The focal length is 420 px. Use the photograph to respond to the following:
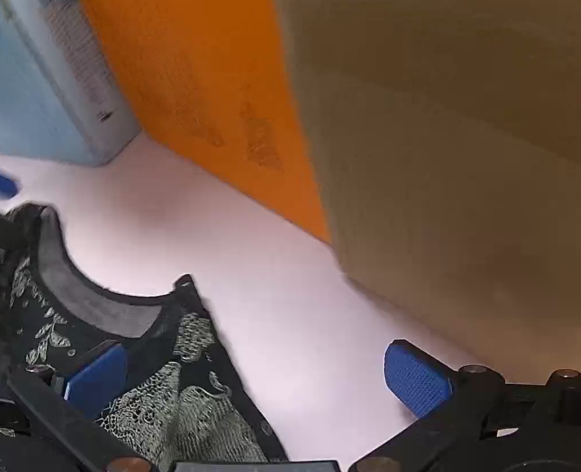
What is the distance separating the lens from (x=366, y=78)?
9.9 centimetres

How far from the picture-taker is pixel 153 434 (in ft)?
0.515

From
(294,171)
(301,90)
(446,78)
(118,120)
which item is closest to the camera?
(446,78)

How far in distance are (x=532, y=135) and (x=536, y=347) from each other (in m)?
0.078

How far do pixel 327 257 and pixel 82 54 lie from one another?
20.5 cm

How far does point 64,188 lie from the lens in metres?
0.290

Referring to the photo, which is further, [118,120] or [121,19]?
[118,120]

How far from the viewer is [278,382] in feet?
0.562

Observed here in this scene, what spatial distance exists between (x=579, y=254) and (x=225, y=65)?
0.484 feet

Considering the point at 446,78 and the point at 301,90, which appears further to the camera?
the point at 301,90

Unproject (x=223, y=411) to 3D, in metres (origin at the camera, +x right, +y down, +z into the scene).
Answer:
(-0.026, 0.069, 0.154)

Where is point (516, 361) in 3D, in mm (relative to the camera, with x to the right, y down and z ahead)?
(82, 44, 132)

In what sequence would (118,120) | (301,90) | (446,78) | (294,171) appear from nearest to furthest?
(446,78), (301,90), (294,171), (118,120)

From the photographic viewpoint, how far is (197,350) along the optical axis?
17.0cm

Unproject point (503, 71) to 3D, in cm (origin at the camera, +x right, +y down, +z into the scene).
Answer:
(4.2, -3.2, 7.1)

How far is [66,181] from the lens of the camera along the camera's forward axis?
0.294m

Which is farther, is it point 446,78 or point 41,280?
point 41,280

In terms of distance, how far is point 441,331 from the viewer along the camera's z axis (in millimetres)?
159

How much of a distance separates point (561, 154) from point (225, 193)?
0.198 meters

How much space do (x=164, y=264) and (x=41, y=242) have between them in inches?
3.99

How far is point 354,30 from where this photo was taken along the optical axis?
0.091 m

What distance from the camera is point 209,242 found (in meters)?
0.227

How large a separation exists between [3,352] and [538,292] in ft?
0.849
